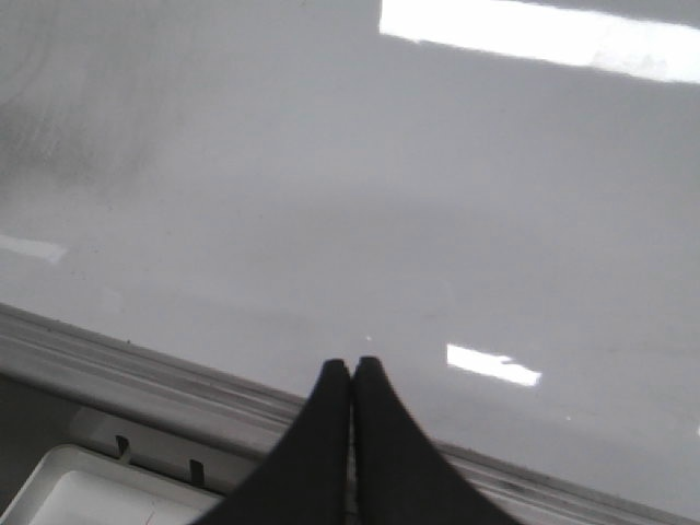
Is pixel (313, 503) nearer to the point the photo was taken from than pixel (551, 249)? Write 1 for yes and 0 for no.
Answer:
1
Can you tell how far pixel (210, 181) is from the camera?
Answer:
It's roughly 16.7 cm from the lens.
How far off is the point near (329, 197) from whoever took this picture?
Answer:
It's 16.3 cm away.
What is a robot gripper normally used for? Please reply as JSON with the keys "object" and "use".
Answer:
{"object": "robot gripper", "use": "grasping, holding and moving things"}
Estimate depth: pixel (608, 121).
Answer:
Roughly 15.8 cm.
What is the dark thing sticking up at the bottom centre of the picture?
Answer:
The gripper's black fingers
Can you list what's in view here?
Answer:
A shiny pale grey surface with bright reflections, a metallic-looking edge along it, a black gripper, and part of a white tray-like object at the lower left.
